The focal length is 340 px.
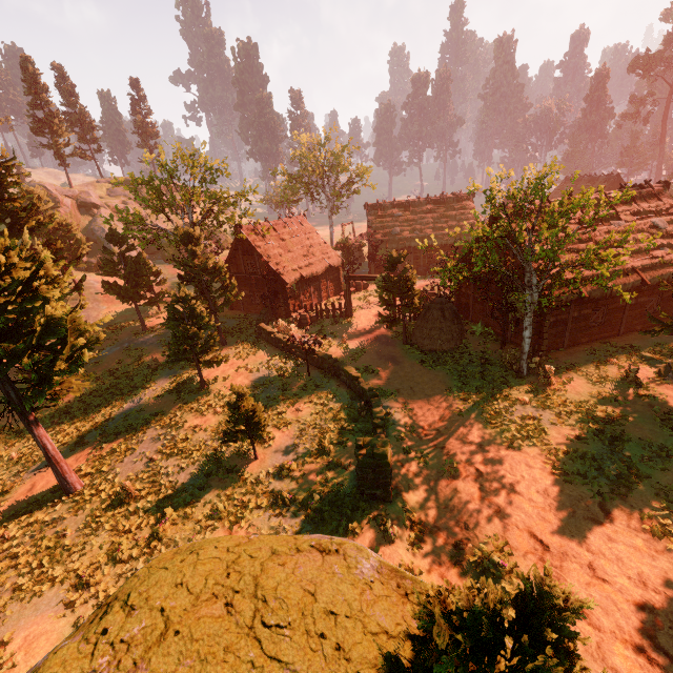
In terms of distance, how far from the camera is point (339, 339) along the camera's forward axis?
24.5 m

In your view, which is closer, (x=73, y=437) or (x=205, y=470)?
(x=205, y=470)

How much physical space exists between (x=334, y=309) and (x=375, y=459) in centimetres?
1829

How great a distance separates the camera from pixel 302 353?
2178cm

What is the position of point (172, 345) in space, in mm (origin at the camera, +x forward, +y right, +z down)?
(19406, -9430, 515)

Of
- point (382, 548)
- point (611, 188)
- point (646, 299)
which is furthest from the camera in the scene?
point (611, 188)

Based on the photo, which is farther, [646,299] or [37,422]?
[646,299]

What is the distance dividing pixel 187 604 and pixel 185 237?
2156 cm

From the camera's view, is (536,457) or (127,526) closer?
(127,526)

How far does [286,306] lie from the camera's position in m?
28.0

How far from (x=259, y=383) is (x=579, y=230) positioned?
20627 mm

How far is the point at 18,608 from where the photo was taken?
9.20m

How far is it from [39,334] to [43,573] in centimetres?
731

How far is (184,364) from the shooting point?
77.6 feet

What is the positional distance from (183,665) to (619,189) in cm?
2915

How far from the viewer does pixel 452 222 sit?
1501 inches

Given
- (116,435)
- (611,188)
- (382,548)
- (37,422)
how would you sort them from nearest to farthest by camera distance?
(382,548)
(37,422)
(116,435)
(611,188)

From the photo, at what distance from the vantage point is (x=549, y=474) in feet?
39.4

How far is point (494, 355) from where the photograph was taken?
789 inches

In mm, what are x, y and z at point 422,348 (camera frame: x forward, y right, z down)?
(21719, 5531, 781)

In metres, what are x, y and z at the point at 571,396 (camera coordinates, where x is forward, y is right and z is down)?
(15.71, 10.97, 2.82)

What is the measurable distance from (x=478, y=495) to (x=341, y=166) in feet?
127

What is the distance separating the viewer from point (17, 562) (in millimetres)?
10898
